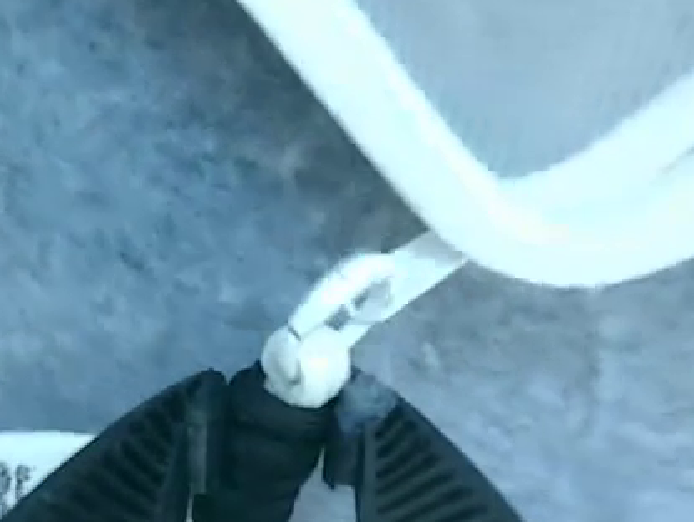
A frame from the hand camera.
<question>What's the depth of the point at column 494, row 434 in this frame? Round it. Write numbers in words.</question>
<answer>Fourteen centimetres</answer>
<question>What's the distance from my viewpoint to the point at column 612, row 301? Round it. Write numbers in words.</question>
<answer>Thirteen centimetres</answer>
<question>Give the depth of the point at column 621, row 412 relative to the camera. Round it. Write numbers in words.</question>
<answer>Fourteen centimetres</answer>
<question>I need to know: is the point at column 402, row 97 nearer the camera than the point at column 542, row 497 is? True or false?</question>
<answer>True</answer>
<question>In this picture, how far from the camera is the point at column 686, row 340? Round it. Write numbers in words.</question>
<answer>Thirteen centimetres</answer>
<question>the point at column 56, row 176 further than 7.7 centimetres from cam
True or false?</question>
<answer>True</answer>
